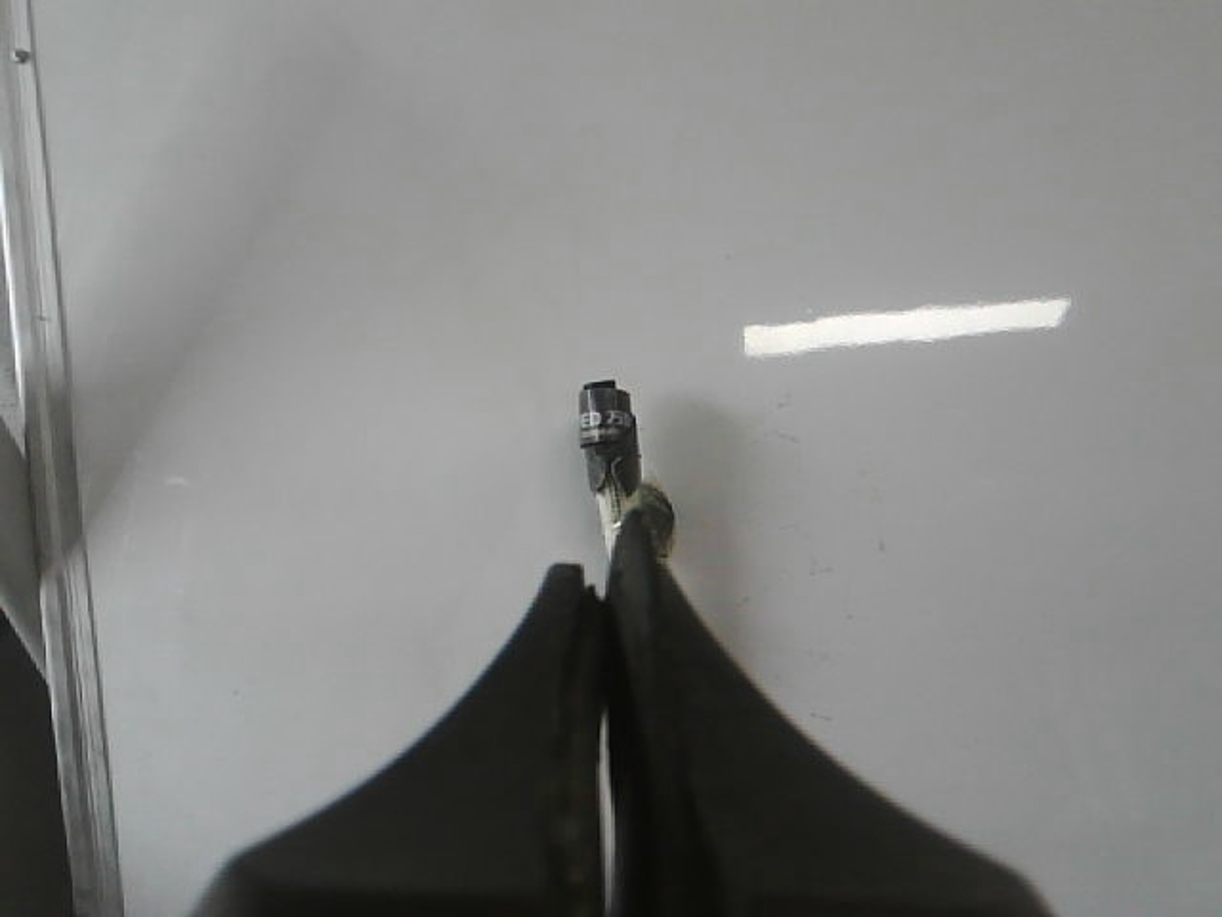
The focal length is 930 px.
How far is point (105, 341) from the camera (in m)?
0.406
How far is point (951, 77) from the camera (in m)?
0.364
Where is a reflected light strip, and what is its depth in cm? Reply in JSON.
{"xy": [930, 323], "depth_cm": 36.4}
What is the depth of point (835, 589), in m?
0.368
